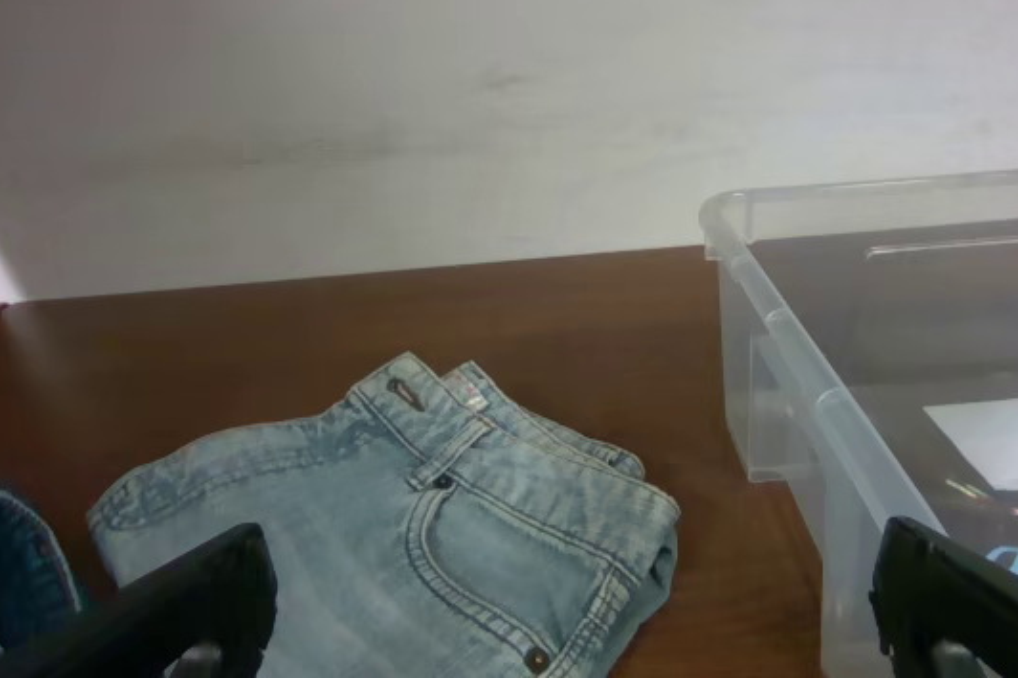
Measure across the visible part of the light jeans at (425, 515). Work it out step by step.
Actual span: about 28.4 cm
Endpoints: (88, 515), (680, 515)
Span in pixels = 680 - 88 = 592 px
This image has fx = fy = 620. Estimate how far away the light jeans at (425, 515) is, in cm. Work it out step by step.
Depth = focal length * actual span / span in pixels = 620 * 28.4 / 592 = 29.7 cm
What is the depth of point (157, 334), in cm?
55.0
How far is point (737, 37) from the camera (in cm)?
54.4
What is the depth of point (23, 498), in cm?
37.4
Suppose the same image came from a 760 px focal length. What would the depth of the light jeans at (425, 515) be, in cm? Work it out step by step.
Depth = focal length * actual span / span in pixels = 760 * 28.4 / 592 = 36.5 cm
